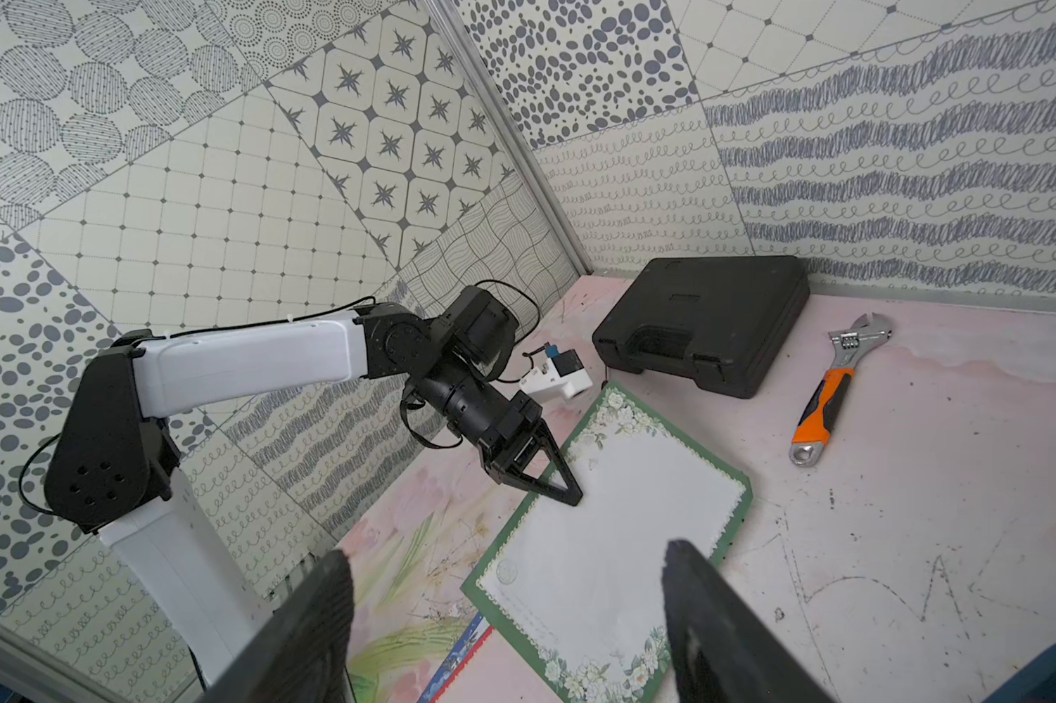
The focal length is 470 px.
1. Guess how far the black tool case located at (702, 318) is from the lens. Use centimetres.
60 centimeters
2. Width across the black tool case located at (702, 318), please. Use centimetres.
23 centimeters
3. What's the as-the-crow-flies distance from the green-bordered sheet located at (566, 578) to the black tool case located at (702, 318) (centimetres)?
33 centimeters
